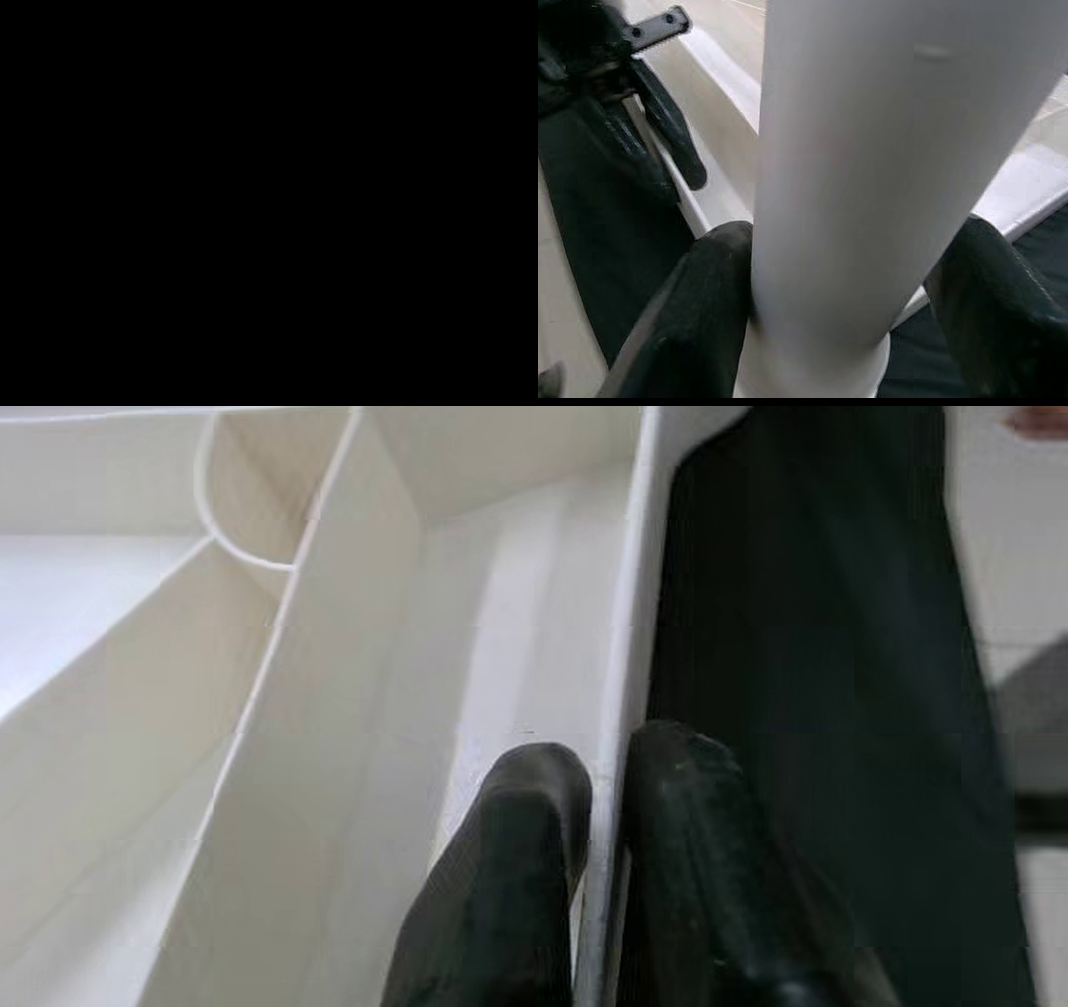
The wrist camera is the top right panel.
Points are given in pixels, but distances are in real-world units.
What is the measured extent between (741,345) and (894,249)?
0.115ft

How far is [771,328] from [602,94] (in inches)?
6.30

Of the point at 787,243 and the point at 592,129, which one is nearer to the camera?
the point at 787,243

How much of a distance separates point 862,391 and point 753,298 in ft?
0.14

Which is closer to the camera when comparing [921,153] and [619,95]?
[921,153]

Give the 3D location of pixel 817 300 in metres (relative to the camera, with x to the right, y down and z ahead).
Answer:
(0.003, 0.019, 0.065)

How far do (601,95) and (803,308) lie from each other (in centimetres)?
16.6

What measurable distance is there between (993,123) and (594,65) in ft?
0.60

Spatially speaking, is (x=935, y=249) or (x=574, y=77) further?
(x=574, y=77)

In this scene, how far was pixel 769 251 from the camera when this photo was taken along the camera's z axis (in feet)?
0.21

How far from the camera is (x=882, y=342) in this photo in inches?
3.25

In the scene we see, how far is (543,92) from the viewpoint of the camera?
16.6cm

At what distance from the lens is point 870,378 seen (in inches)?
3.60

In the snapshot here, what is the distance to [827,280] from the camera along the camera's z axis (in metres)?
0.06

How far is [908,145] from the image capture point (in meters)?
0.06

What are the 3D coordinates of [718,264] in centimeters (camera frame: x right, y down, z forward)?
(-1.6, 1.3, 6.7)

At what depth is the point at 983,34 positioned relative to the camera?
5.3cm

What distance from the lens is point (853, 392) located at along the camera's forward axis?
0.293 feet

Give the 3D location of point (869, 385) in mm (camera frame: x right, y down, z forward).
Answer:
(18, 49, 93)

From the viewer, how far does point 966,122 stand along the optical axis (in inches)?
2.37

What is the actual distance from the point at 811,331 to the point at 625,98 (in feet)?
0.55
